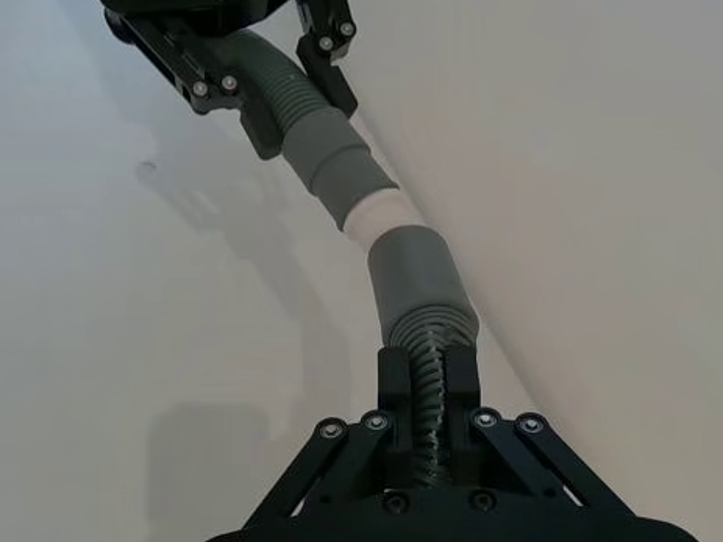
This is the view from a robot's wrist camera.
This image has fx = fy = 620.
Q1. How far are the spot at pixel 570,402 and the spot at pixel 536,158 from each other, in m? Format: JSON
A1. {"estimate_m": 0.17}

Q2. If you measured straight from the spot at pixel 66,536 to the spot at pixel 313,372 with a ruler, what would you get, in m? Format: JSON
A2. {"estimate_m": 0.13}

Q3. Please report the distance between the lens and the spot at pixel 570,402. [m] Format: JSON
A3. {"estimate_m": 0.38}

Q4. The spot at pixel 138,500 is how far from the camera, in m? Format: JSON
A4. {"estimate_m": 0.25}

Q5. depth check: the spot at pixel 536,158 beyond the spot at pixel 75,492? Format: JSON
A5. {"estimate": true}

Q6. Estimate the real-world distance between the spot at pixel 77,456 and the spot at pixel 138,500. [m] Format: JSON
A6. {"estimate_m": 0.03}

